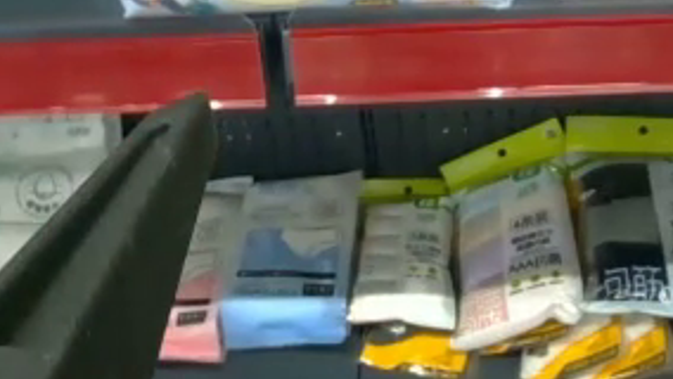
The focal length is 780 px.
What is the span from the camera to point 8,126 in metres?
0.823

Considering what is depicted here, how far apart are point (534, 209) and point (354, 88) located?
38.7 centimetres

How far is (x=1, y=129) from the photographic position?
0.824 metres

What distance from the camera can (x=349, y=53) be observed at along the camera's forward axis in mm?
408

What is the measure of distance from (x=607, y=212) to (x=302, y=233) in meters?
0.304

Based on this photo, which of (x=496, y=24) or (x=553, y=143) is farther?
(x=553, y=143)

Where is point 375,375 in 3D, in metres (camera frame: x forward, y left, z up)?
(0.743, -0.036, -0.175)

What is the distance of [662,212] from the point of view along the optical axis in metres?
0.689

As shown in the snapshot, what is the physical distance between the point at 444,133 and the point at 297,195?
0.557 feet

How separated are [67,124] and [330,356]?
1.136 feet

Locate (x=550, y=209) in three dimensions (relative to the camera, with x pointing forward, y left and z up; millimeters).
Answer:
(740, -205, -21)

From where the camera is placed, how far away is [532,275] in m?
0.695

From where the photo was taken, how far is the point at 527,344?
711mm

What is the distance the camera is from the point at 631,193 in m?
0.711

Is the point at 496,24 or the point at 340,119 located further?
the point at 340,119

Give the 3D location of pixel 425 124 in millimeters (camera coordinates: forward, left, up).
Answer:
(835, -93, 69)

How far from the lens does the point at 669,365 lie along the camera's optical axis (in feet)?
2.140

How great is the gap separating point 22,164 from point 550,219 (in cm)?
51.5

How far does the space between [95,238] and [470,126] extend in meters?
0.757

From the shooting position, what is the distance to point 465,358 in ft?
2.394

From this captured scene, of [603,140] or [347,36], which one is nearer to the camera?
[347,36]
